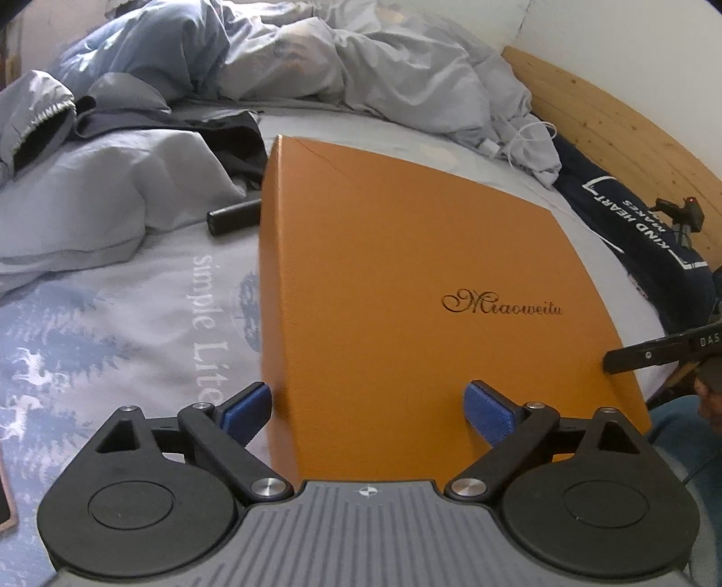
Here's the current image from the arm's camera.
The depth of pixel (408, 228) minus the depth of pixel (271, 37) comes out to -428 mm.
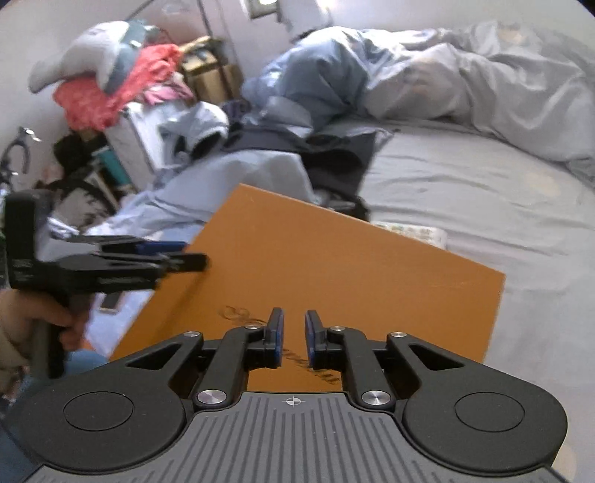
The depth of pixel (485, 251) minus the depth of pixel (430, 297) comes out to 219 mm.
